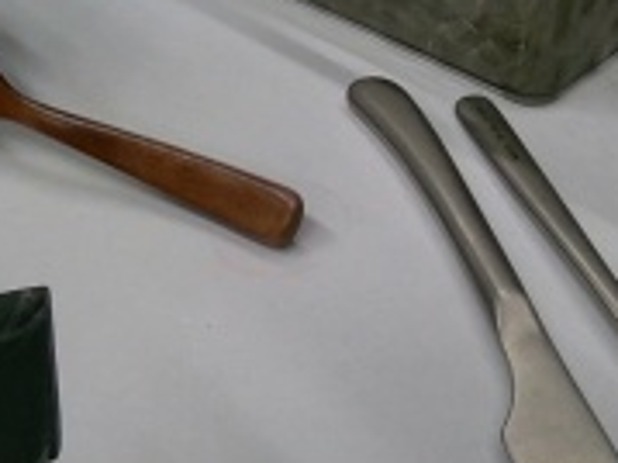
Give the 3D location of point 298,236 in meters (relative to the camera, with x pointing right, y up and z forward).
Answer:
(-0.003, -0.002, 0.207)

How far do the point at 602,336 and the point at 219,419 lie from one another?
9.0cm

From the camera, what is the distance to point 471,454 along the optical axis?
0.505 feet

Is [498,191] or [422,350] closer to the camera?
[422,350]

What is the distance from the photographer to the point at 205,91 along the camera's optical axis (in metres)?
0.264

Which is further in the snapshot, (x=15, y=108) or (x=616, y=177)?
(x=15, y=108)

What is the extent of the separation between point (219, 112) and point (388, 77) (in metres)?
0.059

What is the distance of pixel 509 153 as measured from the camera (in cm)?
21.9

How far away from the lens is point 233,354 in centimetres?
18.0

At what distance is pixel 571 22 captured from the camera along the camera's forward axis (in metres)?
0.226

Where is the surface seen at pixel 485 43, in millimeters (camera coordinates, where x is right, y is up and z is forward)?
(56, 60, 240)

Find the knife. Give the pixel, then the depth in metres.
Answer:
[561, 450], 0.151 metres

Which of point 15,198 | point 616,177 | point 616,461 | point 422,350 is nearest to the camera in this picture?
point 616,461

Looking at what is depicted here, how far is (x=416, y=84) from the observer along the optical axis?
0.255 meters

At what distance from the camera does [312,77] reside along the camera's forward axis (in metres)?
0.263

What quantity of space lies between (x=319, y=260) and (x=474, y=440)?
6.5cm

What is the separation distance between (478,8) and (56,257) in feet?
0.483

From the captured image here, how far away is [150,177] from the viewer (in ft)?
0.727
